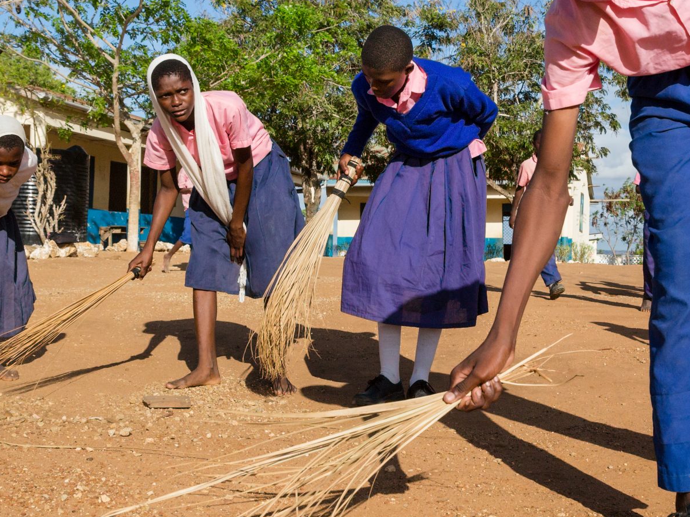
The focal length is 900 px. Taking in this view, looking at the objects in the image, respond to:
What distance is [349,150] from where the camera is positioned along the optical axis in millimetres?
4196

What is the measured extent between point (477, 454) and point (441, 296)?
835 millimetres

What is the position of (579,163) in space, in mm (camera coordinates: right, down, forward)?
(6105, -2471, 23033)

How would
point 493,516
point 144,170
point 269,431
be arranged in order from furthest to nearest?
1. point 144,170
2. point 269,431
3. point 493,516

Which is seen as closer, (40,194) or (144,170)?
(40,194)

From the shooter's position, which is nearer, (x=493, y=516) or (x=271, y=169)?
(x=493, y=516)

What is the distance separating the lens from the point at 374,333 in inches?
250

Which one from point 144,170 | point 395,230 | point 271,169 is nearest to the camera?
point 395,230

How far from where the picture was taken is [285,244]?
4.60m

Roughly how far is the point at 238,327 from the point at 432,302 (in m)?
2.75

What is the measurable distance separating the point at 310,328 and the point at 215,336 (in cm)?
77

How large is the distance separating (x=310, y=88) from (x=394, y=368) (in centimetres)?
1525

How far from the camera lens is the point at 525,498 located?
2.73 metres

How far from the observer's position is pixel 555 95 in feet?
7.28

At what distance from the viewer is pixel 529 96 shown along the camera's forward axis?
2190 centimetres

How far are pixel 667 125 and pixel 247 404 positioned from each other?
246cm

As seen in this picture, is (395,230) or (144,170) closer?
(395,230)

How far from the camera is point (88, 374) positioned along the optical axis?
15.8ft

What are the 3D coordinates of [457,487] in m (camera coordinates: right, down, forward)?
(0.36, 0.72, 2.83)

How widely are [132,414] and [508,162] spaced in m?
19.7

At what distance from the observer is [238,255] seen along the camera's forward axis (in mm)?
4523

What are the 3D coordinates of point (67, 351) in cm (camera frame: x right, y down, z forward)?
(-160, 54, 545)

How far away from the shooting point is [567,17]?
7.14 ft
